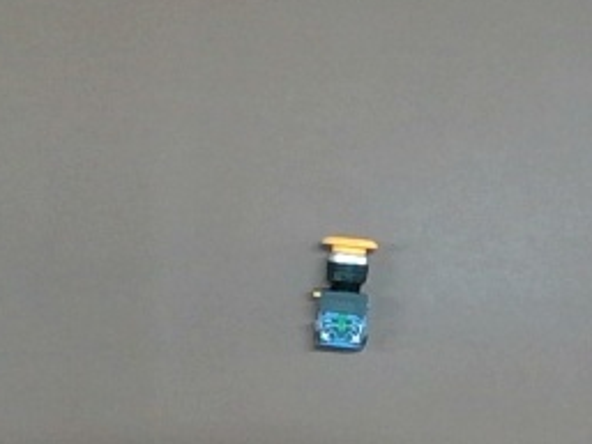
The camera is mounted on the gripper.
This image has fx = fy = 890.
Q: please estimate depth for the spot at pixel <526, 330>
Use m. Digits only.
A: 0.62
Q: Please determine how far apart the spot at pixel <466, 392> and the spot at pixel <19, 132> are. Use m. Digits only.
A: 0.37
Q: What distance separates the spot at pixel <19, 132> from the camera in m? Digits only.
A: 0.66
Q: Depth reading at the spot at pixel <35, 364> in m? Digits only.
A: 0.64
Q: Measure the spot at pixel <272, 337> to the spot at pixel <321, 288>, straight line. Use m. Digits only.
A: 0.05
